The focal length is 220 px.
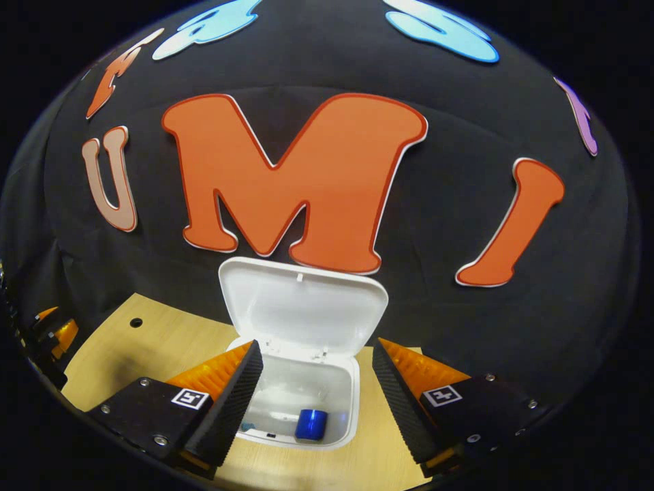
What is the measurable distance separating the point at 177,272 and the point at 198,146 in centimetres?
35.7

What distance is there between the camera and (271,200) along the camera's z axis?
275mm

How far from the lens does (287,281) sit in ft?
0.68

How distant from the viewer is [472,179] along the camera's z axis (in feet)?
0.75

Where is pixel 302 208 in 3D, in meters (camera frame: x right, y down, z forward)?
(-0.032, -0.055, 0.281)

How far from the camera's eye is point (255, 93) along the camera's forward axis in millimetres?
184

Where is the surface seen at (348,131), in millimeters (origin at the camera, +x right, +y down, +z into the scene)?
(26, -142, 212)

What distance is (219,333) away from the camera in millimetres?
562

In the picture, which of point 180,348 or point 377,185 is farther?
point 180,348

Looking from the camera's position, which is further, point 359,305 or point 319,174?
point 319,174

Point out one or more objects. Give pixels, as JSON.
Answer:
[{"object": "white desktop bin", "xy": [346, 399]}, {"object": "blue pop can", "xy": [311, 423]}]

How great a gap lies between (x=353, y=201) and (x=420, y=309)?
311 millimetres

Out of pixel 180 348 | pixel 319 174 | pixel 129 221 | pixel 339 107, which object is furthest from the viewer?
pixel 180 348

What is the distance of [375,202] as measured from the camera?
26.6 cm

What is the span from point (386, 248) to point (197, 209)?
300mm

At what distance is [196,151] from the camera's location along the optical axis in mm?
231

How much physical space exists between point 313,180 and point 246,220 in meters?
0.12

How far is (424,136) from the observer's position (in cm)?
20.3
